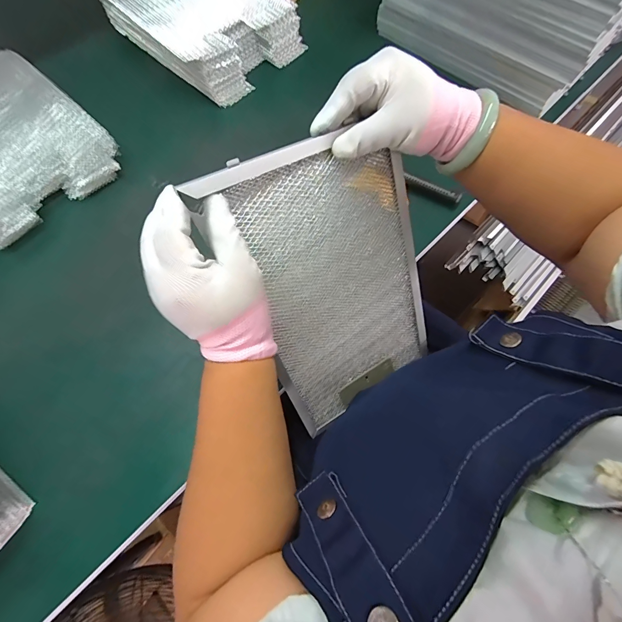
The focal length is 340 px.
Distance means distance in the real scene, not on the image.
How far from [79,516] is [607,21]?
85.5 centimetres

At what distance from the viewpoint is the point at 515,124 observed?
0.936 ft

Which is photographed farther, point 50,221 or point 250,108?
point 250,108

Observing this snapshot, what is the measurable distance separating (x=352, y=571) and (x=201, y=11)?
76.8 cm

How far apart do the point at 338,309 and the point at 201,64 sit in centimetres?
45.6

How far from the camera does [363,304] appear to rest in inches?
15.89

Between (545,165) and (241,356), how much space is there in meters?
0.300

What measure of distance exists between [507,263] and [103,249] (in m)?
0.678

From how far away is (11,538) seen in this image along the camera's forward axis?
35.4 cm

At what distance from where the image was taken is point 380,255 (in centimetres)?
38.2

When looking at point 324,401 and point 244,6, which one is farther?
point 244,6

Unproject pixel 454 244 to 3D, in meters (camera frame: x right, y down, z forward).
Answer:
(0.381, -0.177, 0.907)

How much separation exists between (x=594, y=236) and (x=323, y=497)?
327 millimetres

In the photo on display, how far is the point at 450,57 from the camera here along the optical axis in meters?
0.577

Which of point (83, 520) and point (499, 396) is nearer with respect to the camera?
point (499, 396)

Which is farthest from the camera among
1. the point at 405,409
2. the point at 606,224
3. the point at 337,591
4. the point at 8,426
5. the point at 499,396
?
the point at 8,426

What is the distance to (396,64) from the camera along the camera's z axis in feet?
0.870

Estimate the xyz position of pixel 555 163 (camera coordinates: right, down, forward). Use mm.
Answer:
(206, -124, 287)

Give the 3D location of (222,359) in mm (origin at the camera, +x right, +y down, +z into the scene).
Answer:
(-70, 38, 269)

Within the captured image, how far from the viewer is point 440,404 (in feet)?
0.775

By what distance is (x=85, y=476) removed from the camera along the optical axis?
393 millimetres

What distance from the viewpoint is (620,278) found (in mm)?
246

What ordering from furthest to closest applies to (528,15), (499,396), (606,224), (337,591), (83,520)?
(528,15) → (83,520) → (606,224) → (499,396) → (337,591)
